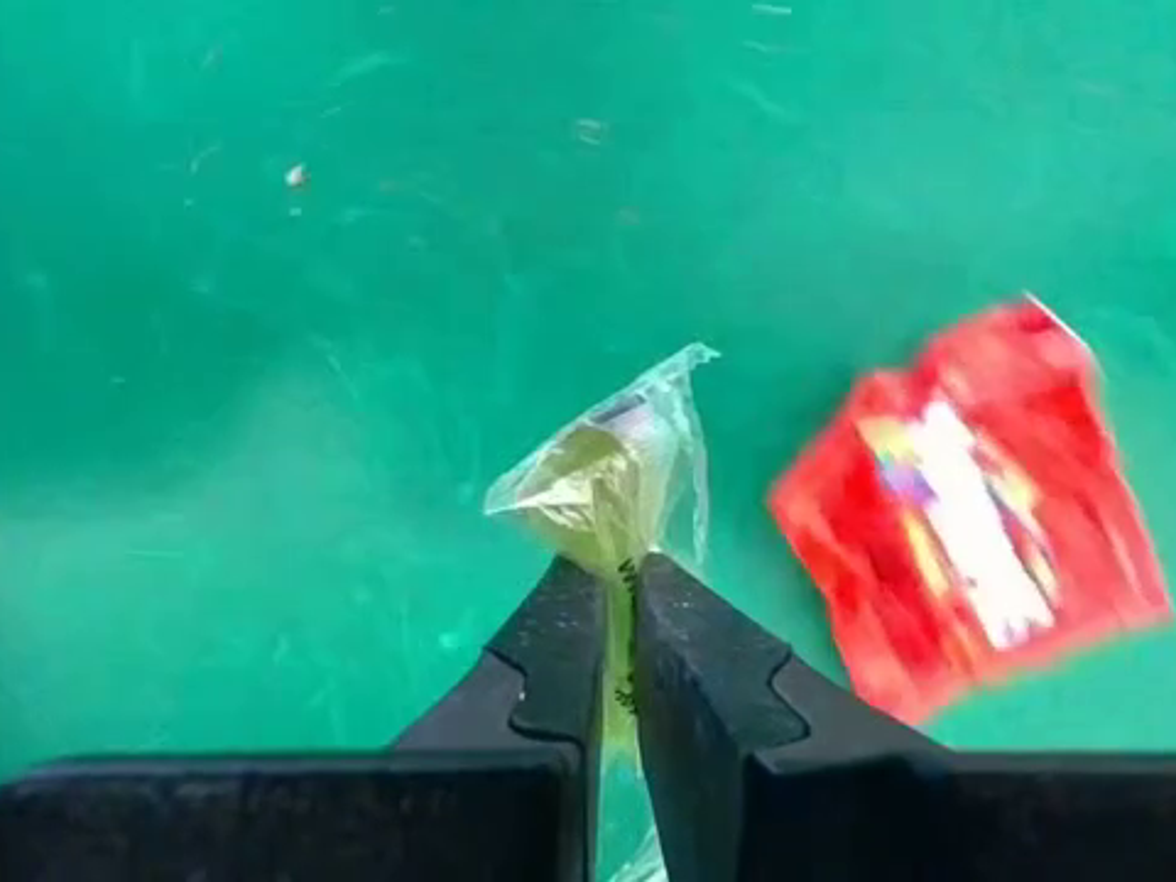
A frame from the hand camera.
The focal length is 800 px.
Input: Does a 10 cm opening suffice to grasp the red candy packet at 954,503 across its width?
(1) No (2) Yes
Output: 2
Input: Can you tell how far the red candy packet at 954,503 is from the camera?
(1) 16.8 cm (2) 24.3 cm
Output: 1
